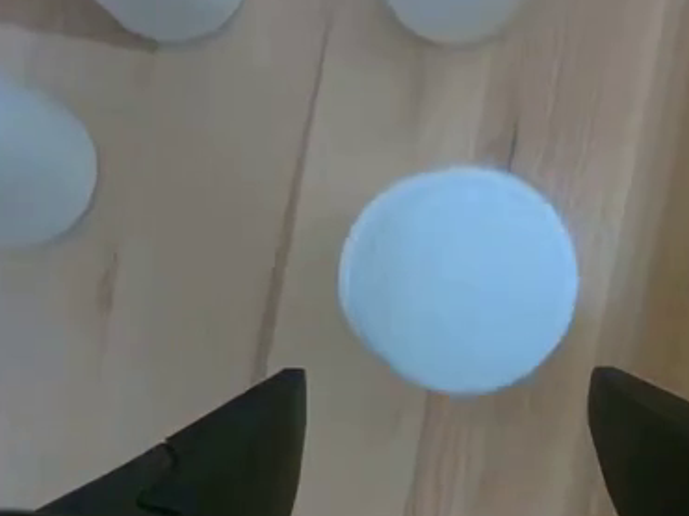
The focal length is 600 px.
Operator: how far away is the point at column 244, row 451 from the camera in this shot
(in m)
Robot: approximately 0.074 m
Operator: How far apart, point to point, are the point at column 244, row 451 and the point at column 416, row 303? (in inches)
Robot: approximately 1.4 in
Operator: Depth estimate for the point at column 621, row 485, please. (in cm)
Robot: approximately 8.9 cm
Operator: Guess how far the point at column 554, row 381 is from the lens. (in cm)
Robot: approximately 16.2 cm
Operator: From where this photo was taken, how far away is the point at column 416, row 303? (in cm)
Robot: approximately 9.3 cm
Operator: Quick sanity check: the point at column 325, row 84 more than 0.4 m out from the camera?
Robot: no
